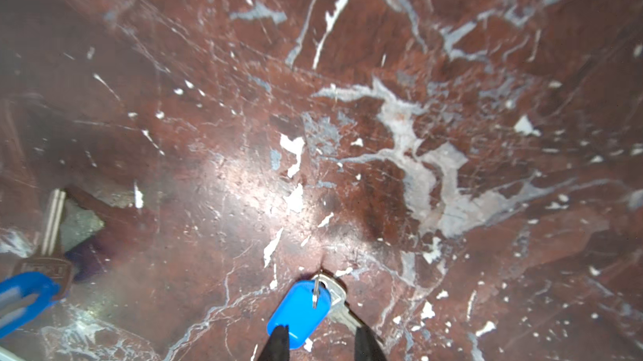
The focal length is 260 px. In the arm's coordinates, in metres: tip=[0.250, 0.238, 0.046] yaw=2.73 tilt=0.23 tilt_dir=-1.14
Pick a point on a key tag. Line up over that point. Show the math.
Key tag: at (295, 314)
Going straight down, the gripper lands at: (334, 270)
Offset right in the picture ~ -0.019 m
Offset up in the picture ~ -0.021 m
Picture right, in the arm's axes = (cos(yaw), sin(yaw)) = (cos(2.73), sin(2.73)) = (-0.916, 0.400)
Picture up, in the arm's axes = (-sin(yaw), cos(yaw)) = (-0.400, -0.916)
Move = offset right * picture right + offset up * picture up = -0.019 * (-0.916, 0.400) + (-0.021) * (-0.400, -0.916) = (0.026, 0.012) m
Goal = tip + move = (0.250, 0.238) + (0.026, 0.012) = (0.276, 0.250) m
Distance to move = sqrt(0.026**2 + 0.012**2) = 0.029 m
Already lined up (within 0.02 m)? 0.029 >= 0.02, so no
